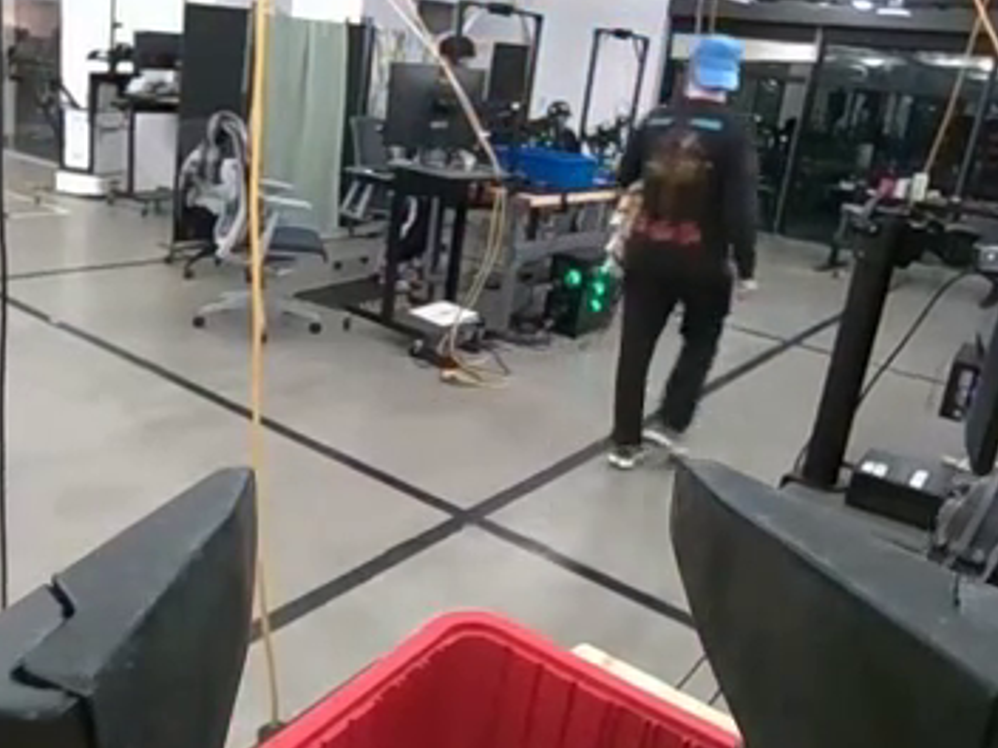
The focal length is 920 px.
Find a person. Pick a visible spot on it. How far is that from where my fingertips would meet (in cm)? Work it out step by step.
Where the fingertips would meet: at (463, 492), depth ~ 11.0 cm
Person: at (679, 239), depth ~ 316.3 cm
Ahead = object depth - fingertip depth = 316.3 - 11.0 = 305.3 cm
Right of the fingertips ~ 102.6 cm
Down from the fingertips ~ -34.0 cm
Total distance = sqrt(ahead**2 + right**2 + down**2) = sqrt(305.3**2 + 102.6**2 + (-34.0)**2) = 323.9 cm
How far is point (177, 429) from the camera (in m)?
3.440
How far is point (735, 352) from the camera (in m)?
4.880
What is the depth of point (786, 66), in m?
5.336
